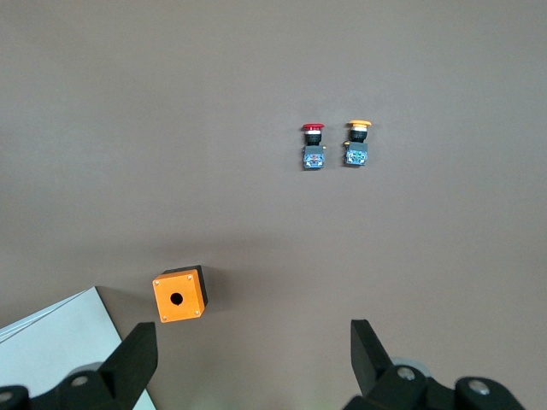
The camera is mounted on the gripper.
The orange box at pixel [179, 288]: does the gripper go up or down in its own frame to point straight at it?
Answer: Down.
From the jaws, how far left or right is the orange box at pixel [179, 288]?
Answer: Left: 15.0 cm.
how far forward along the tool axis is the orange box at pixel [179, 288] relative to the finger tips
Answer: 39.3 cm.
